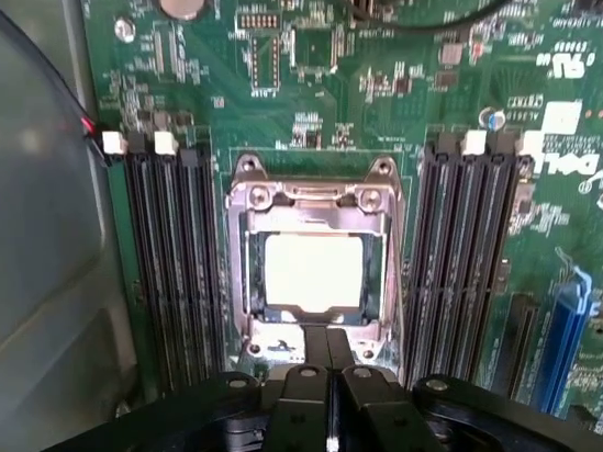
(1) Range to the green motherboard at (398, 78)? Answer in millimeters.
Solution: That's 168 millimeters.
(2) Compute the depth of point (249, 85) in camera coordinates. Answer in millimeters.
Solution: That's 171 millimeters.
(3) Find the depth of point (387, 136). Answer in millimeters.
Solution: The depth is 177 millimeters.
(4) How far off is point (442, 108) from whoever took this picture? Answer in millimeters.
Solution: Somewhere near 171 millimeters.
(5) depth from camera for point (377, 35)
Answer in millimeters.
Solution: About 162 millimeters from the camera.
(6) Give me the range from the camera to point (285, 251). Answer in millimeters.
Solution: The camera is 190 millimeters from point (285, 251).
